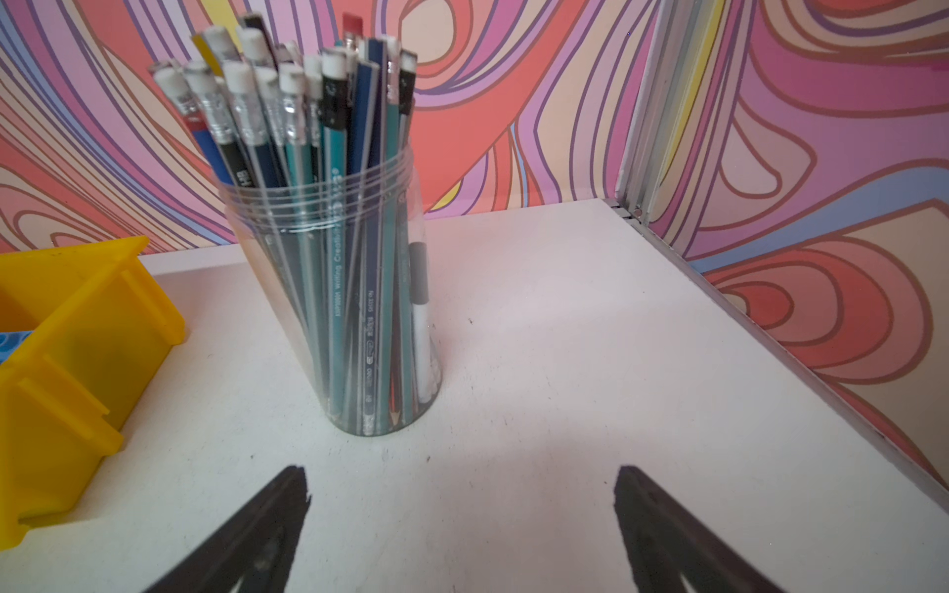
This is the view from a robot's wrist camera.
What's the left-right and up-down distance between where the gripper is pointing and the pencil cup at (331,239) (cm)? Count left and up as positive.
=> (4.6, 4.7)
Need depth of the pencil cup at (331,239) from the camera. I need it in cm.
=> 12.9
